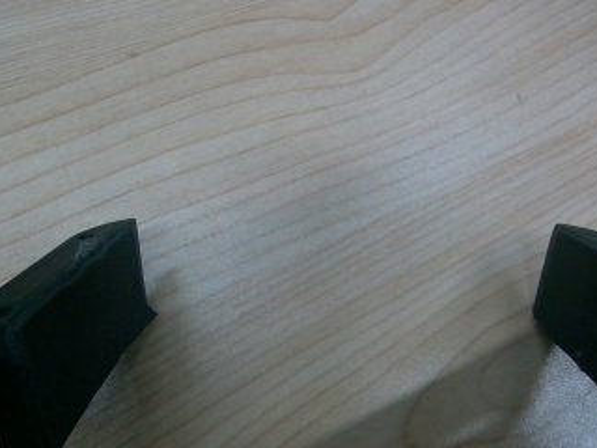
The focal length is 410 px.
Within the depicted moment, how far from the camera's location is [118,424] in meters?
0.086

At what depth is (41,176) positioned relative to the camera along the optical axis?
11.2 cm

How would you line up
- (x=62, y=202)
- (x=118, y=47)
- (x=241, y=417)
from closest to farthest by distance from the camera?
(x=241, y=417), (x=62, y=202), (x=118, y=47)

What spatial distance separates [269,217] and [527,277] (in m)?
0.066

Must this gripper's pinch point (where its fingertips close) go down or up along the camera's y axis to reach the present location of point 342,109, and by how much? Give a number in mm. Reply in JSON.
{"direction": "up", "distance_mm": 42}

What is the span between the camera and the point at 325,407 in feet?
0.287

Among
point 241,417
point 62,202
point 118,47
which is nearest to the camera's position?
point 241,417

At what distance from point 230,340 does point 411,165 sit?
67mm

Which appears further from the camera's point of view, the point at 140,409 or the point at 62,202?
the point at 62,202

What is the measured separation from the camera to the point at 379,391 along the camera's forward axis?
8.9cm

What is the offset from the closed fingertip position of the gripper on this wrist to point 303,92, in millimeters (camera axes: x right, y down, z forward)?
(-9, -48, 11)

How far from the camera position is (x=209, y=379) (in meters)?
0.090

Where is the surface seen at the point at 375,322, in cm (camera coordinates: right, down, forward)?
(1.8, 2.3, 9.5)

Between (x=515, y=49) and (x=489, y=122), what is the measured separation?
0.109 ft

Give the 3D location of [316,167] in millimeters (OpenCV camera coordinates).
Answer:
(5, -16, 113)

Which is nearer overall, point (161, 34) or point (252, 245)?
point (252, 245)

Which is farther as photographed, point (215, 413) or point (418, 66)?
point (418, 66)

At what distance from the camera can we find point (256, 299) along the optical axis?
9.8cm

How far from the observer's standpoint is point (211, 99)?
0.404ft

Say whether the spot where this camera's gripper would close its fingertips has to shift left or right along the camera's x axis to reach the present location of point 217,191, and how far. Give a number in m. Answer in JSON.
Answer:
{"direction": "left", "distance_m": 0.033}

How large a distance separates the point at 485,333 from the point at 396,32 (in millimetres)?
99

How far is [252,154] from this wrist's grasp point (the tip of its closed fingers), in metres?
0.036

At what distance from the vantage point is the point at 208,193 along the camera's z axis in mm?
110

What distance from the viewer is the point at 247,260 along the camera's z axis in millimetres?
102

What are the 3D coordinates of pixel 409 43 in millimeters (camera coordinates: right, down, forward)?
(37, -59, 133)

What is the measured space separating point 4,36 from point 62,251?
0.108 m
